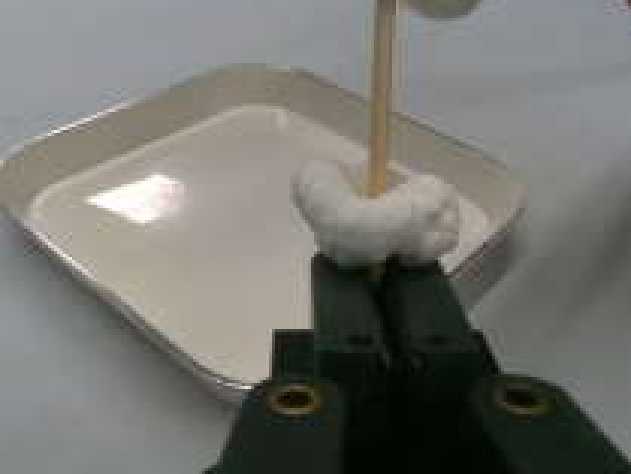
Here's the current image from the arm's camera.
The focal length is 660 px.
Compared with the shallow white tray seen at (55,149), the spot at pixel (212,134) is farther from the lens by 4.2 cm.
The distance of the spot at pixel (152,357) from the shallow white tray seen at (55,149) is about 10.0 cm.
The spot at pixel (152,357) appears at a camera distance of 18.9 cm.
From where the picture was taken, the spot at pixel (496,421) is about 6.5 cm away.
